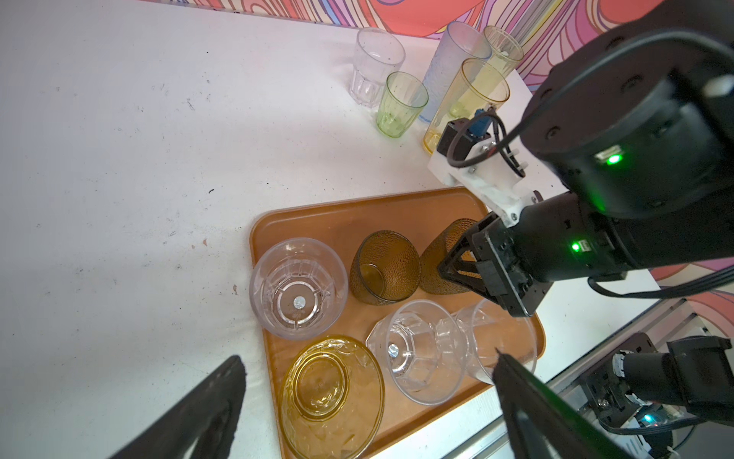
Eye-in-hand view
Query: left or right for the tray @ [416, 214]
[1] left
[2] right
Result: 2
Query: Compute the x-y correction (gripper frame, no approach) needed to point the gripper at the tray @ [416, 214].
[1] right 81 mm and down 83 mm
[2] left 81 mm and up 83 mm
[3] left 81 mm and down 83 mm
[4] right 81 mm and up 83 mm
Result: 1
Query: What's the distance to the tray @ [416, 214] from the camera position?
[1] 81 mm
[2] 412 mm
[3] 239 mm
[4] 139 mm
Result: 2
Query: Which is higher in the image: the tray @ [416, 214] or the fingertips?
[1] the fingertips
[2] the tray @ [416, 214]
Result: 2
